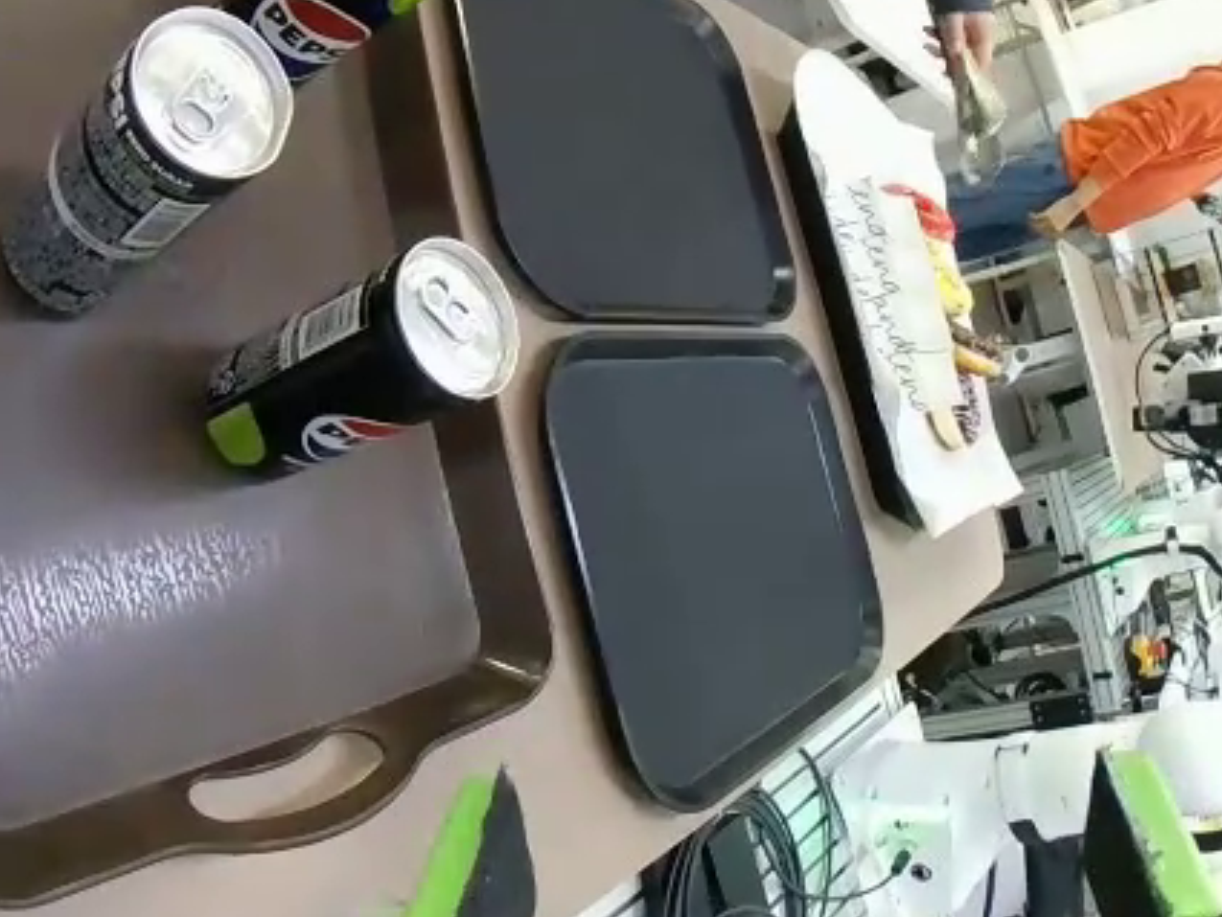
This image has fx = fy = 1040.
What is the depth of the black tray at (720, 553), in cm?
63.1
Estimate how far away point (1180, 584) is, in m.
2.581
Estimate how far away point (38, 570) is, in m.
0.274
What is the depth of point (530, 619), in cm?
44.4
